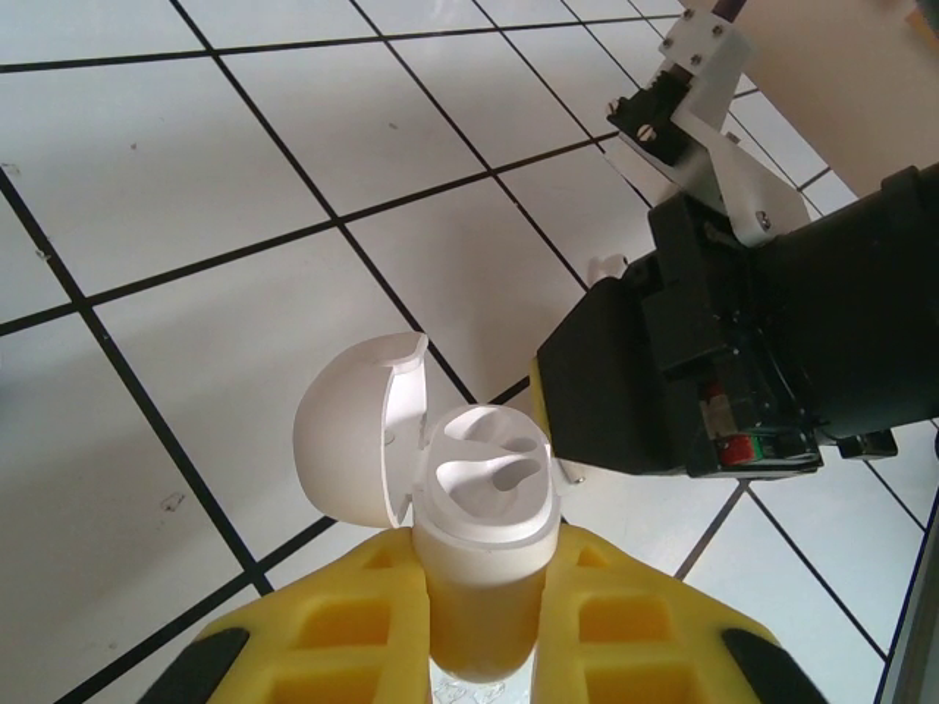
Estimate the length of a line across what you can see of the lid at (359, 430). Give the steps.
Physical size ≈ 2.6 cm
Edges: (357, 522), (361, 342)
Size in pixels = √((361 - 357)² + (522 - 342)²) = 180 px
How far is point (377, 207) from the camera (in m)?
0.257
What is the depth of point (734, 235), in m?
0.155
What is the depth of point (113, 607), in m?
0.149
